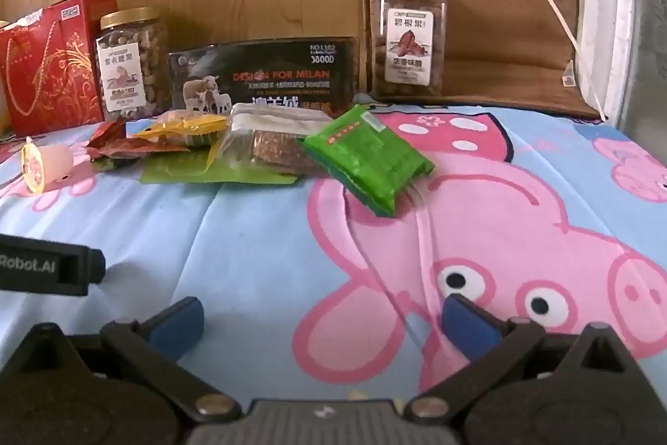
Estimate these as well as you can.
After mirroring the image top-to-bottom, which would appear higher, the green pouch at (373, 163) or the smaller jar at (408, 9)? the green pouch
If you crop this photo a little at a time from the bottom edge, which of the smaller jar at (408, 9) or the green pouch at (373, 163) gets cut off first? the green pouch
